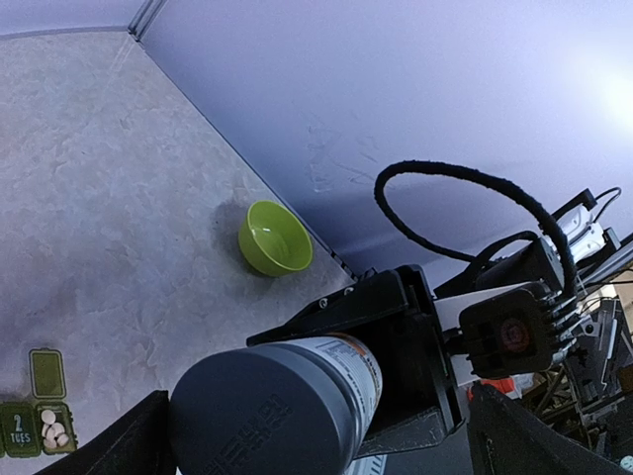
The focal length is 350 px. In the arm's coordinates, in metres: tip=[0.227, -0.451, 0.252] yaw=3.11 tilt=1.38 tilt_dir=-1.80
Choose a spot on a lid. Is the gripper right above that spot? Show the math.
Lid: pixel (46, 380)
Spot straight below the gripper: (321, 411)
Error right in the picture: about -0.076 m
Error up in the picture: about 0.040 m
Picture right, in the arm's axes = (cos(yaw), sin(yaw)) = (cos(3.11), sin(3.11)) = (-1.000, 0.032)
Picture up, in the arm's axes = (-sin(yaw), cos(yaw)) = (-0.032, -1.000)
Move = error right * picture right + error up * picture up = -0.076 * (-1.000, 0.032) + 0.040 * (-0.032, -1.000) = (0.075, -0.042) m
Target = tip + move = (0.227, -0.451) + (0.075, -0.042) = (0.302, -0.493) m
Length of the move = sqrt(0.075^2 + (-0.042)^2) = 0.086 m
Lined up (within 0.02 m)? 0.086 >= 0.02, so no
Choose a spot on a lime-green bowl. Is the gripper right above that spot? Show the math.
Lime-green bowl: pixel (284, 247)
Spot straight below the gripper: (321, 411)
Error right in the picture: about 0.139 m (as if seen from straight overhead; perspective puts the point's pixel left of the landing spot)
Error up in the picture: about 0.339 m
Picture right, in the arm's axes = (cos(yaw), sin(yaw)) = (cos(3.11), sin(3.11)) = (-1.000, 0.032)
Picture up, in the arm's axes = (-sin(yaw), cos(yaw)) = (-0.032, -1.000)
Move = error right * picture right + error up * picture up = 0.139 * (-1.000, 0.032) + 0.339 * (-0.032, -1.000) = (-0.150, -0.335) m
Target = tip + move = (0.227, -0.451) + (-0.150, -0.335) = (0.077, -0.786) m
Length of the move = sqrt((-0.150)^2 + (-0.335)^2) = 0.367 m
Lined up (within 0.02 m)? 0.367 >= 0.02, so no
